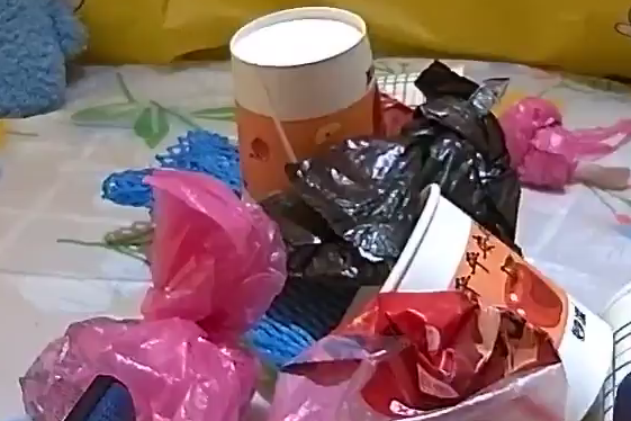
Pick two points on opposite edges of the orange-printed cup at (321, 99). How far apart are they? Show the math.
Real size ≈ 5.3 cm
Endpoints: (235, 106), (375, 95)
Size in the image = √((375 − 235)² + (106 − 95)²) = 140 px
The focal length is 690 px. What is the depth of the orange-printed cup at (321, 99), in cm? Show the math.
Distance from the camera = focal length × real size / size in the image = 690 × 5.3 / 140 = 26.1 cm
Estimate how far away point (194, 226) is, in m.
0.18
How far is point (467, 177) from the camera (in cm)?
26.2
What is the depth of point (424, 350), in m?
0.17
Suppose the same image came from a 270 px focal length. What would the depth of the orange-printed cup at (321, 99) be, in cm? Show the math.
Distance from the camera = focal length × real size / size in the image = 270 × 5.3 / 140 = 10.2 cm
